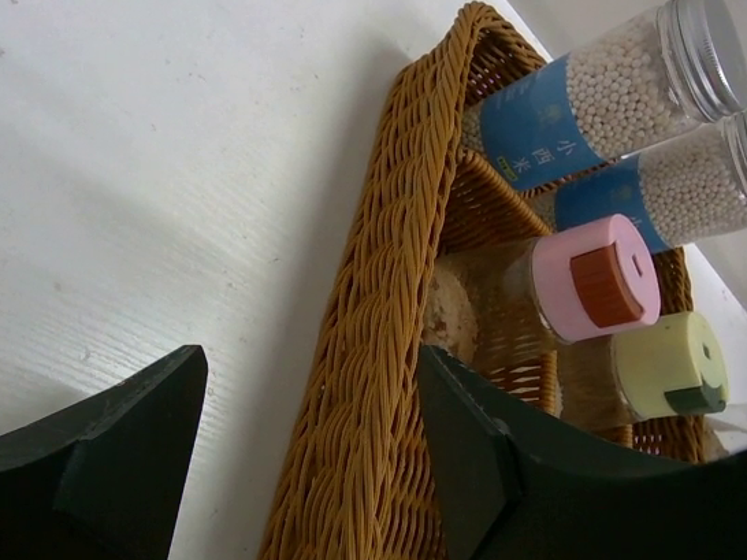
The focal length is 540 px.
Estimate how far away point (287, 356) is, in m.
0.237
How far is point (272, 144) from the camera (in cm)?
26.1
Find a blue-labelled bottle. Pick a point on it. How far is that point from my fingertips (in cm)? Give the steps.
Where the fingertips would meet: pixel (309, 357), depth ≈ 14.9 cm
Blue-labelled bottle: pixel (666, 74), depth ≈ 22.7 cm
Ahead = object depth - fingertip depth = 22.7 - 14.9 = 7.8 cm
Right of the fingertips ≈ 15.1 cm
Down from the fingertips ≈ -11.2 cm
Straight-line distance = √(ahead² + right² + down²) = √(7.8² + 15.1² + (-11.2)²) = 20.4 cm
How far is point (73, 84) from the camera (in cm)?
20.3
